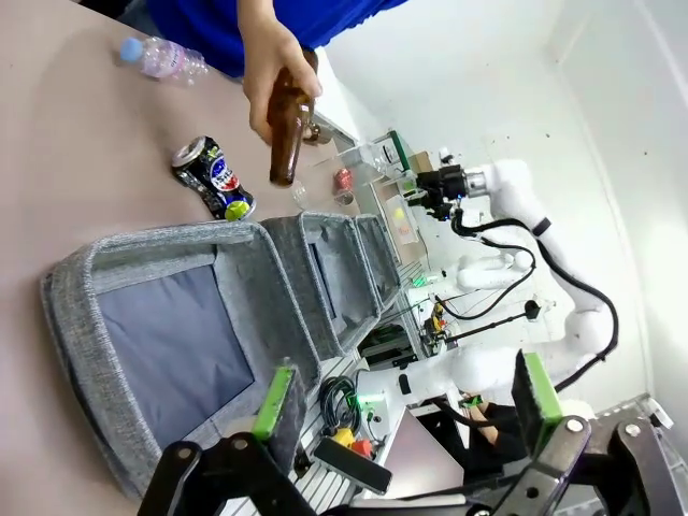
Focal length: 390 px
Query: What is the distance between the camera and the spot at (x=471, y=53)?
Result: 312 cm
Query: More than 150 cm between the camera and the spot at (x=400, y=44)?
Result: yep
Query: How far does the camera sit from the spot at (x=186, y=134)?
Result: 52 cm
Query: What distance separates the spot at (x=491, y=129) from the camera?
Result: 353 cm
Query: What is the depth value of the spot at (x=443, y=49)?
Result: 302 cm
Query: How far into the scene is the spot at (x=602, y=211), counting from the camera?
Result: 319 cm
